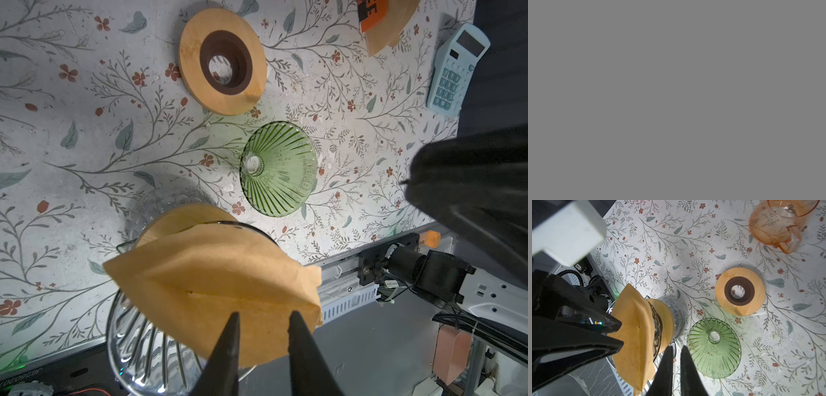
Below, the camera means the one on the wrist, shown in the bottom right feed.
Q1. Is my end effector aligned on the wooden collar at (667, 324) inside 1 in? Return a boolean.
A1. False

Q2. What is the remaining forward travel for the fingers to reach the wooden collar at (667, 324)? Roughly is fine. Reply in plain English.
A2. About 4 in.

